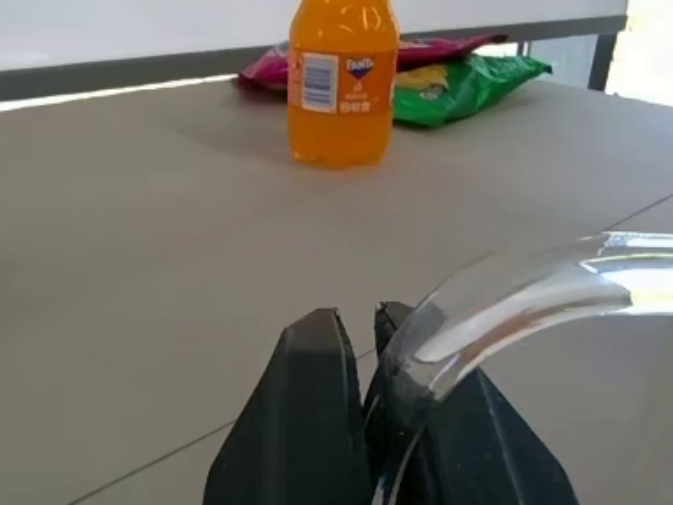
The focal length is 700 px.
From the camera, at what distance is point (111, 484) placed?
6.76 inches

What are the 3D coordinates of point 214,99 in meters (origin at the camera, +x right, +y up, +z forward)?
(-0.103, 0.129, 0.581)

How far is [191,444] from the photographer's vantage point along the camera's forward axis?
187 mm

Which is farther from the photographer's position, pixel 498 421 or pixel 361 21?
pixel 361 21

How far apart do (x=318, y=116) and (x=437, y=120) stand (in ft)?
0.45

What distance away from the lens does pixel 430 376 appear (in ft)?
0.24

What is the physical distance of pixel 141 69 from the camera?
0.69 metres

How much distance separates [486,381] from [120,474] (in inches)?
5.21

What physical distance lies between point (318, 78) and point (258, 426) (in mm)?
354

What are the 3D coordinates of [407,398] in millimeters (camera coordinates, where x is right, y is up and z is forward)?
(7, -15, 72)

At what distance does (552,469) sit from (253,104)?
1.750 feet

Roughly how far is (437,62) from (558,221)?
252 mm

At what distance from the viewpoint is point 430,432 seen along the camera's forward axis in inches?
2.68

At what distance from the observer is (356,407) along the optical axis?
6.9cm

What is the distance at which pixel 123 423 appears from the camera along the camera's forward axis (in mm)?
194

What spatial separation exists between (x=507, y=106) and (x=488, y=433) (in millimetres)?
576

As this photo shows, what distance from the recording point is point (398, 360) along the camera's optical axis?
0.08 metres

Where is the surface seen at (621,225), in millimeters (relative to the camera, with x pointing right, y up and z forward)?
(145, 14, 364)

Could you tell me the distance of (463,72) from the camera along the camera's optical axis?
0.57 m
